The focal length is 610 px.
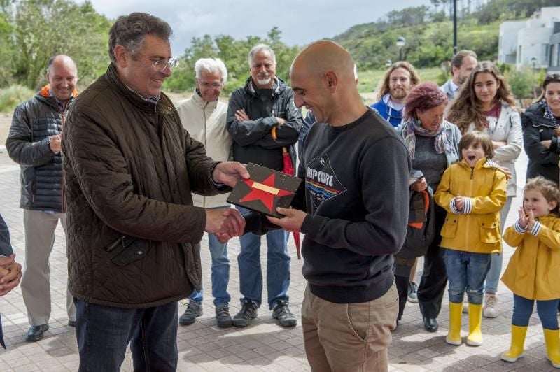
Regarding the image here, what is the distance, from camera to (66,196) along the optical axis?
9.45 feet

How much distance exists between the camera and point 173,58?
303 cm

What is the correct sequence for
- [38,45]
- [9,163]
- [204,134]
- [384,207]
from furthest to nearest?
[38,45] → [9,163] → [204,134] → [384,207]

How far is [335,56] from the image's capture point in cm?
270

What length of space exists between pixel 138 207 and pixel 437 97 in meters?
2.88

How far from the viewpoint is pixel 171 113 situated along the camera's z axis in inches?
124

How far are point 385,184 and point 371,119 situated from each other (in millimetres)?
330

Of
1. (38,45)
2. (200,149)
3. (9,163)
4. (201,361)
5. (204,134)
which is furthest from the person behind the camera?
(38,45)

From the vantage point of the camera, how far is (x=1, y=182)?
1260 centimetres

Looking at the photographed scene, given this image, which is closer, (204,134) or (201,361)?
(201,361)

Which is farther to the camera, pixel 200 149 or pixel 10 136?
pixel 10 136

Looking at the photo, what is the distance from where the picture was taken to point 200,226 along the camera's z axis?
2832mm

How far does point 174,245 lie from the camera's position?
2951 mm

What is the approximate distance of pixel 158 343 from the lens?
3135 millimetres

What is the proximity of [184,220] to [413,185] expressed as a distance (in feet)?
7.71

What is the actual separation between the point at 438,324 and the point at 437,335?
247 mm

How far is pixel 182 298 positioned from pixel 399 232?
112cm

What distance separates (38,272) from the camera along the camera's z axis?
514 cm

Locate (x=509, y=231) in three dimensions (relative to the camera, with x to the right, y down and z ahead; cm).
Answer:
(173, 34, 459)

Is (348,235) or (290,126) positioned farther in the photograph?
(290,126)

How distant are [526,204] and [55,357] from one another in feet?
12.3

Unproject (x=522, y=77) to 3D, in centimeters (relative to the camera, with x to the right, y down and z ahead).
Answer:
(1869, -839, 4716)

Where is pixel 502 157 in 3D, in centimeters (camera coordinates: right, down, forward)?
(199, -25, 547)
